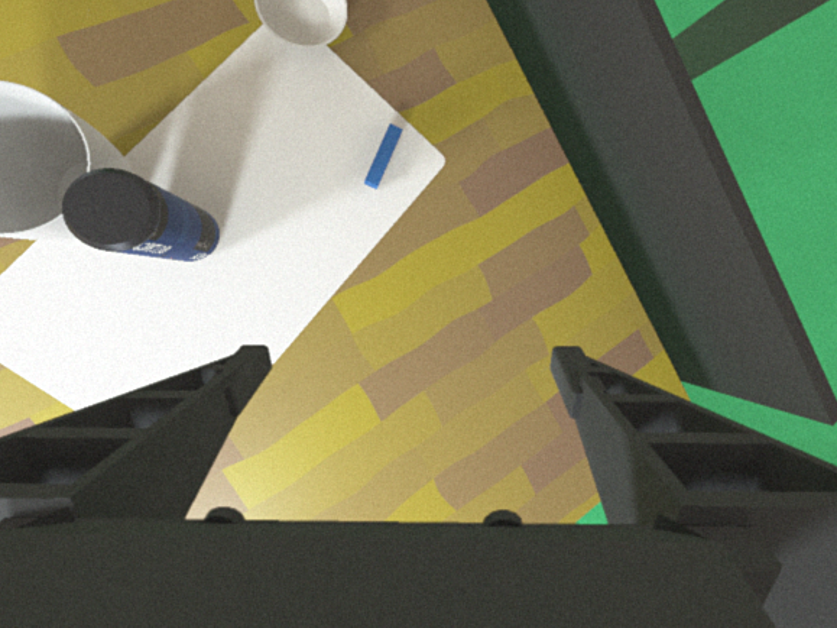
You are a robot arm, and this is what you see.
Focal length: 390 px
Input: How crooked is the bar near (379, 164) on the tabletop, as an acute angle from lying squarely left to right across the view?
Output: ~67 deg
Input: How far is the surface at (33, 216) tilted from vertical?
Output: ~15 deg
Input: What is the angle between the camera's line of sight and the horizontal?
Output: ~78 deg
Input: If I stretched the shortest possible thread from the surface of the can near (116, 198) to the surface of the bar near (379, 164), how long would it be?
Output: ~5.8 inches
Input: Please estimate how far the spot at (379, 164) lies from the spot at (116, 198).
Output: ~8.7 inches
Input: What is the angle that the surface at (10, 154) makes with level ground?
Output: ~78 deg
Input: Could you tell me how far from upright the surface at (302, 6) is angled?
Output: ~90 deg
